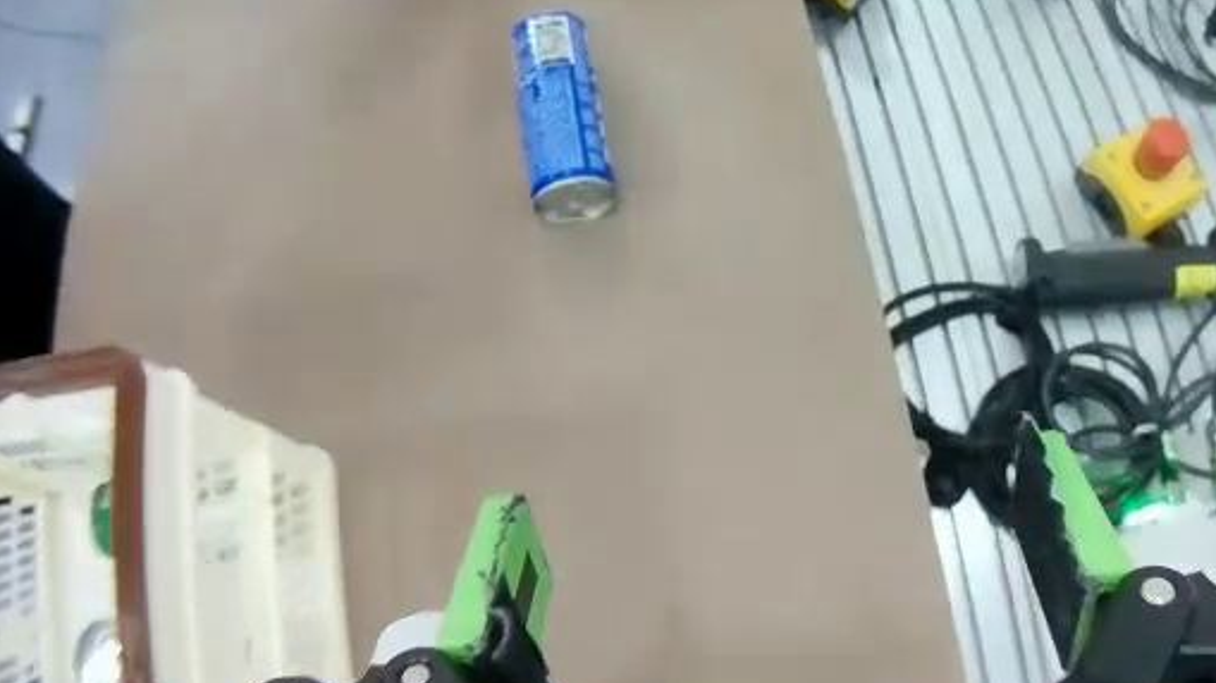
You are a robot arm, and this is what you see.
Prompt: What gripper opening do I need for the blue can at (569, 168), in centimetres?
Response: Around 5.0 cm across.

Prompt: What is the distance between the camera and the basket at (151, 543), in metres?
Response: Around 0.281 m.

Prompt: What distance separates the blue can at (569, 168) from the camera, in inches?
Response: It's 19.5 in away.

